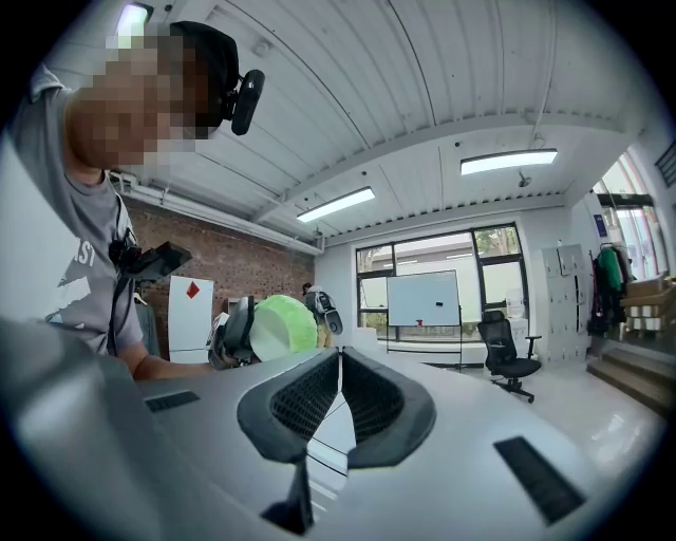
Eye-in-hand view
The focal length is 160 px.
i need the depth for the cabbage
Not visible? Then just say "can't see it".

Around 0.17 metres

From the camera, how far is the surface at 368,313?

Around 3.67 metres

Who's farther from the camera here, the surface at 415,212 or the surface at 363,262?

The surface at 363,262

